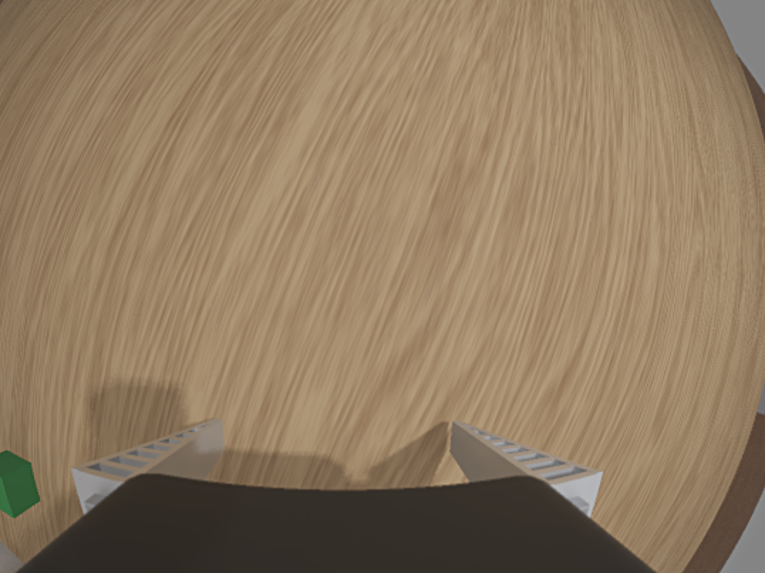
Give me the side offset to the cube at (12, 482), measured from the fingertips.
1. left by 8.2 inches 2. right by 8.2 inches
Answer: 1
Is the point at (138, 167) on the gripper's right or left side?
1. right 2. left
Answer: 2
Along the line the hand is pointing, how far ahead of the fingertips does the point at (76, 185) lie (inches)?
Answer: 0.3 inches
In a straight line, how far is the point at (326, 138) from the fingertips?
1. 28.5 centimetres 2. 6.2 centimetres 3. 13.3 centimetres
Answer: 3
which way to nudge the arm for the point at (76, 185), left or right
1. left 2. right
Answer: 1
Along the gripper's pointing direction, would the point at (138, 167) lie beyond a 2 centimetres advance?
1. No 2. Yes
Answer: 1
